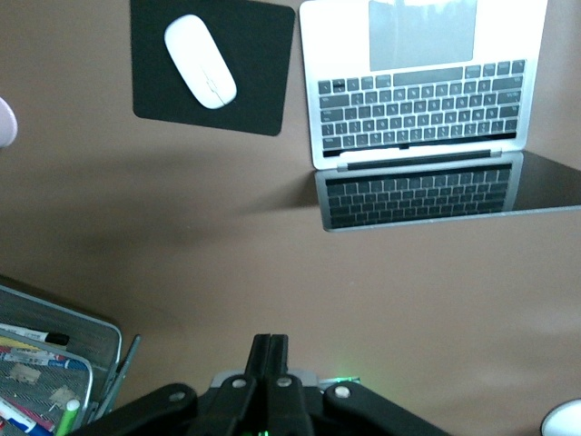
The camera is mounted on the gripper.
From the camera, how far is the spot at [440, 83]? Measure in cm. Number only.
46.6
Next: depth of the spot at [566, 122] minus depth of the spot at [207, 401]. Measure in cm. Number only.
37.4
Camera distance of the spot at [24, 38]? Measure in cm. Number only.
45.0
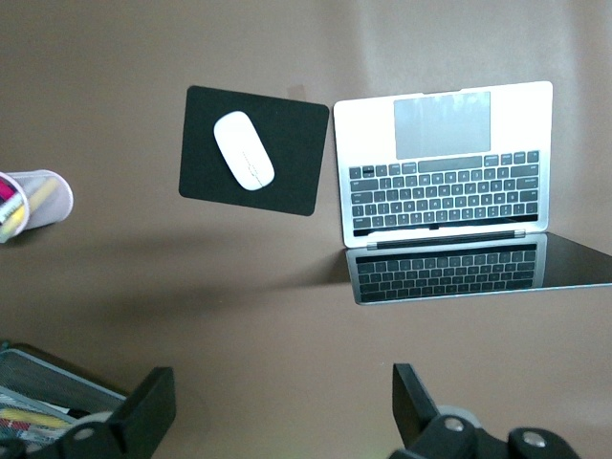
From the camera, how far is the spot at [361, 70]? Measure in cm. Number only.
51.5
Camera distance of the spot at [307, 391]? Measure in cm. Number only.
61.4
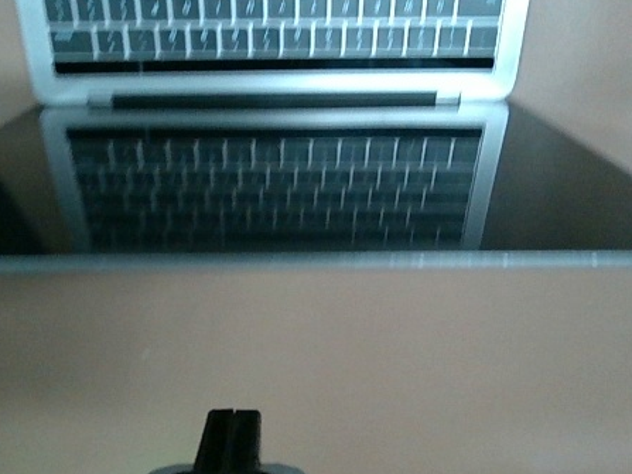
From the camera, how far is the spot at [478, 21]? Measure in cm. Number only.
33.9
Camera distance of the spot at [270, 415]? Measure in cm. Number only.
46.4
